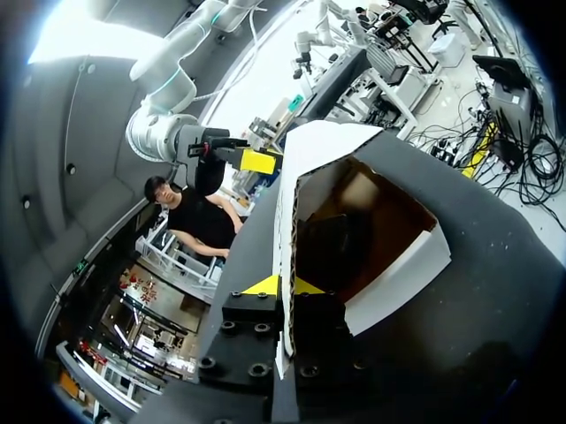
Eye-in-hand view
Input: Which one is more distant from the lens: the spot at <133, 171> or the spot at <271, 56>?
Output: the spot at <271, 56>
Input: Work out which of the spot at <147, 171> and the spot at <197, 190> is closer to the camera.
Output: the spot at <197, 190>
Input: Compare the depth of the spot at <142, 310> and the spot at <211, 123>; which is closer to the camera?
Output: the spot at <142, 310>
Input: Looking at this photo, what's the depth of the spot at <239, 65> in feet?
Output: approx. 11.6 ft
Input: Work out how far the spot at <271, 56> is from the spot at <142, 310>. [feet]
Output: approx. 20.7 ft
